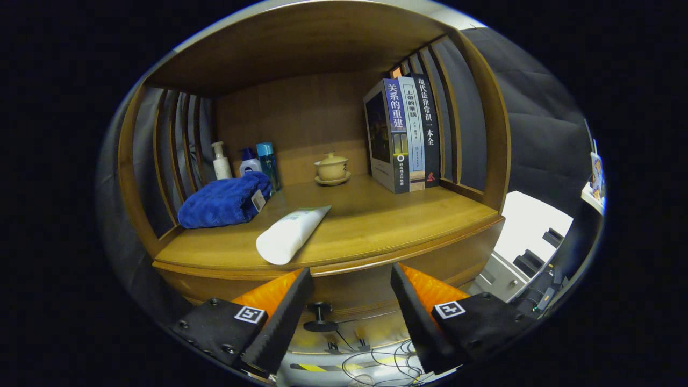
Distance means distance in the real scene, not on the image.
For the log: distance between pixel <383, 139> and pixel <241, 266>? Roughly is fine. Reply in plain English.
About 14 in.

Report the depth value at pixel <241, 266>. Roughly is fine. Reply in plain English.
Close to 6 in.

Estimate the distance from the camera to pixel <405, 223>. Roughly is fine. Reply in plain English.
Approximately 9 in.

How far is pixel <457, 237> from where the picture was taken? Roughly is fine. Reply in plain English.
About 7 in.

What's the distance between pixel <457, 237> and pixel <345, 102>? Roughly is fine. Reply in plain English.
Straight line: 19 in.

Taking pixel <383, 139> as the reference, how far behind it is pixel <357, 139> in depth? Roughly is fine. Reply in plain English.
It's 6 in farther away.

